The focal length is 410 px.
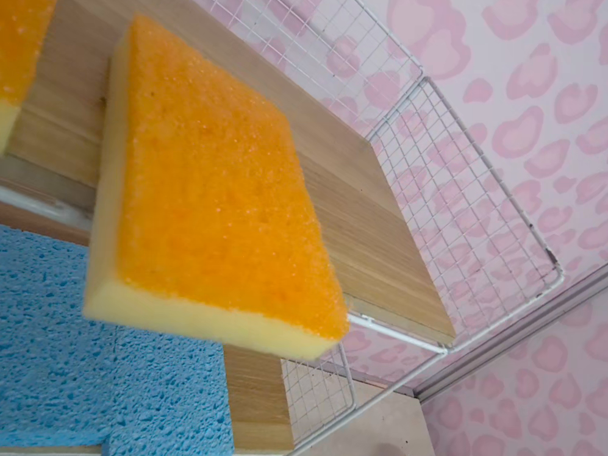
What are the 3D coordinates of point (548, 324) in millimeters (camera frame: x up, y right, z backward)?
(-191, 517, -793)

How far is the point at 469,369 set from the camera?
0.879 meters

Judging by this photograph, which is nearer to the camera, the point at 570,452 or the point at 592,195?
the point at 592,195

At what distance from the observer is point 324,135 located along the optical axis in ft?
0.968

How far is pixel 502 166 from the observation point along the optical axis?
1.861 ft

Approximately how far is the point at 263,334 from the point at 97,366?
0.178 m

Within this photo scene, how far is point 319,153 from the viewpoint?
0.265m

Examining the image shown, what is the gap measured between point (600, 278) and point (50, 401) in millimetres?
868

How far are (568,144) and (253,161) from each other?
57.0 cm

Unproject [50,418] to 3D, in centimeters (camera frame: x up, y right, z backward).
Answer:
(-9.2, -12.8, -21.8)

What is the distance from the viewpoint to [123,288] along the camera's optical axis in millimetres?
92

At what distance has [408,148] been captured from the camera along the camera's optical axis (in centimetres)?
53.6

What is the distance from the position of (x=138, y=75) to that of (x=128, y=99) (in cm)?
1.2

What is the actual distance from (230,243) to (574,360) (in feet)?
2.836

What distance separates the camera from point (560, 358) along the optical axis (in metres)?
0.755

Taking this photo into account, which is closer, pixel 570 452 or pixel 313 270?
pixel 313 270

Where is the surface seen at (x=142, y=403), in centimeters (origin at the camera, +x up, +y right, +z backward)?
(-10.0, -9.6, -25.0)

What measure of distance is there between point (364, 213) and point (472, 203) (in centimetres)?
41.2

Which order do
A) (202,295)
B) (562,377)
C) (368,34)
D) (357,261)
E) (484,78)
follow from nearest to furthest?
(202,295) < (357,261) < (368,34) < (484,78) < (562,377)

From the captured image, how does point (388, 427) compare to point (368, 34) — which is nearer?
point (368, 34)

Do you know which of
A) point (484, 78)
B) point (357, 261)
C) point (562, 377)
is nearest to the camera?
point (357, 261)

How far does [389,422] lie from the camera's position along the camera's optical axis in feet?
2.618

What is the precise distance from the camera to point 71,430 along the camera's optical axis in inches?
8.61
